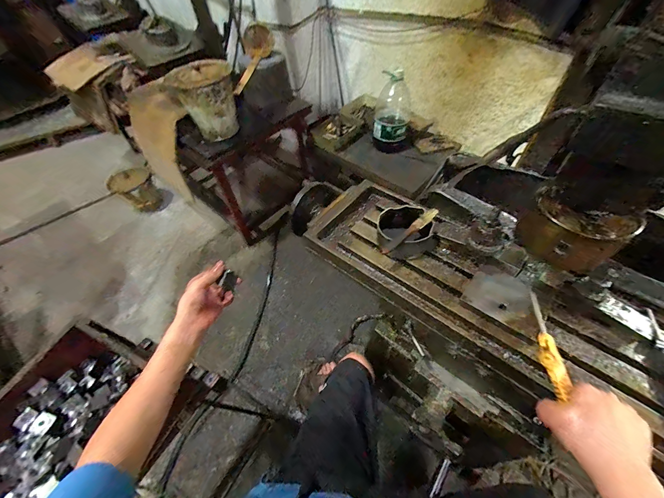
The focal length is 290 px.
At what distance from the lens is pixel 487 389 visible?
56.0 cm

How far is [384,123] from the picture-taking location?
4.822 ft

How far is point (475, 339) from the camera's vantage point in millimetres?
494

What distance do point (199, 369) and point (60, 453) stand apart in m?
0.247

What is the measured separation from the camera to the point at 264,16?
2.181 meters

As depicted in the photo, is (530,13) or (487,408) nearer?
(487,408)

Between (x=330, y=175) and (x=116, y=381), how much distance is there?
1412 millimetres

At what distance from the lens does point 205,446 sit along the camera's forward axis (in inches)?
46.30

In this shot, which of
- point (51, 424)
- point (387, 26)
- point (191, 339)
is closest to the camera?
point (191, 339)

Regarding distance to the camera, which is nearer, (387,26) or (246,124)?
(246,124)

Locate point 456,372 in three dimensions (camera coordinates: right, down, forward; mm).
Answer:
(257, 256, 600)

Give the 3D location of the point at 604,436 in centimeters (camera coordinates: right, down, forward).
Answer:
(28.9, 19.8, 30.8)

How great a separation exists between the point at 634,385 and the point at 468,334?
23.5cm

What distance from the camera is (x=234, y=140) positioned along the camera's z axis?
139.0 centimetres

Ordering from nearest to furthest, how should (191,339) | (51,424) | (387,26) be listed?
(191,339) < (51,424) < (387,26)

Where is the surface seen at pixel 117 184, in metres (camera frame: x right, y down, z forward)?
(-1.370, -0.411, 1.857)

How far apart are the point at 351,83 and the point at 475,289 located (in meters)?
1.919

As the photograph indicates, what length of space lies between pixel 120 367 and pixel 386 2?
1.962 metres

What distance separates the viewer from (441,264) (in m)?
0.594

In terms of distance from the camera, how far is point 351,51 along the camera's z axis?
6.122ft

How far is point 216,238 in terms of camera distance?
1863mm

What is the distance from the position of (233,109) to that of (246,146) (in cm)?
24.4

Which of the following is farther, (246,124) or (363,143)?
(363,143)
